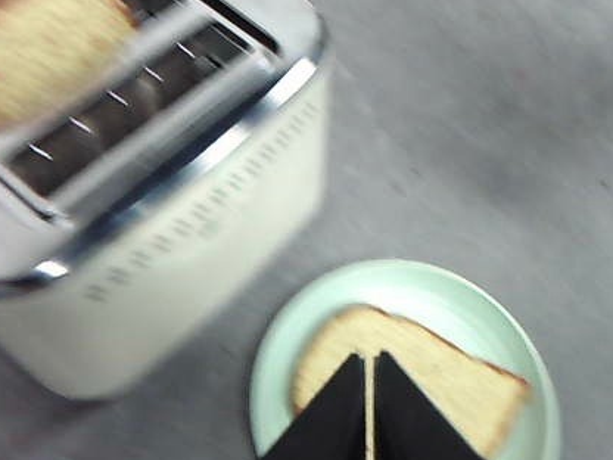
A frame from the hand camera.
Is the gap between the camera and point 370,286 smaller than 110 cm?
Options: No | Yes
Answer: Yes
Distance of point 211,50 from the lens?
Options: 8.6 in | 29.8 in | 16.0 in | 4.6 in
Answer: 16.0 in
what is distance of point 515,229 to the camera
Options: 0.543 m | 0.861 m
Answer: 0.543 m
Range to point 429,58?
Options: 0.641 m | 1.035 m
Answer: 0.641 m
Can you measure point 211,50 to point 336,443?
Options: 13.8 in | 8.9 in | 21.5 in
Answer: 13.8 in
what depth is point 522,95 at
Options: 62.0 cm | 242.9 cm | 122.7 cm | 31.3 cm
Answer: 62.0 cm
